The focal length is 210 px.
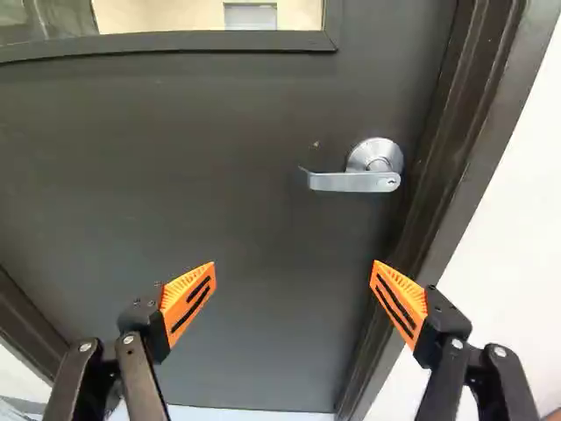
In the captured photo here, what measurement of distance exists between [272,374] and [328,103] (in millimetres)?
757

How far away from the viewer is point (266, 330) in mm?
549

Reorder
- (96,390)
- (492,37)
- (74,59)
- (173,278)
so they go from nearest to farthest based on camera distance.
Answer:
(96,390)
(492,37)
(74,59)
(173,278)

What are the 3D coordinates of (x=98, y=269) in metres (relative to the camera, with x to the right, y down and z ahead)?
(-0.429, 0.113, 0.466)

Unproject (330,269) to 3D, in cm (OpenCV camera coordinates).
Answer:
(8.9, 10.6, 44.1)

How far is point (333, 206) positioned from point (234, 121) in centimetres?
21.0

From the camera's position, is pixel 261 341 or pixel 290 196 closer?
pixel 290 196

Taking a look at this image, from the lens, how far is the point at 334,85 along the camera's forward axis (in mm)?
280

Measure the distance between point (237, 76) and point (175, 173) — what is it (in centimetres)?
18.0

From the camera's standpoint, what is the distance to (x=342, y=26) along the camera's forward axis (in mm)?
249

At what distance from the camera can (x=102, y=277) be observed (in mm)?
478

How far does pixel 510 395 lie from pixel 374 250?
0.344 meters

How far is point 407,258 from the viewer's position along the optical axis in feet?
1.160

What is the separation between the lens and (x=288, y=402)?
0.759 meters

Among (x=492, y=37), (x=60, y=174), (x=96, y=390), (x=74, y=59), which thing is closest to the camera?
(x=96, y=390)

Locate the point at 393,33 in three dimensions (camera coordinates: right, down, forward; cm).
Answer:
(12.9, -22.8, 25.0)

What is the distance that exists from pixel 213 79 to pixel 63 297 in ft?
2.179

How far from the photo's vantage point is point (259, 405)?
0.780 m

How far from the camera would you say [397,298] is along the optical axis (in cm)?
14.1

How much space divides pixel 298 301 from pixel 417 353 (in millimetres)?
394

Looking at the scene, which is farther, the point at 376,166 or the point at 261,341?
the point at 261,341

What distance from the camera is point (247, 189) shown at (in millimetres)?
358

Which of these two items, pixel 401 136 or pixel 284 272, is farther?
pixel 284 272
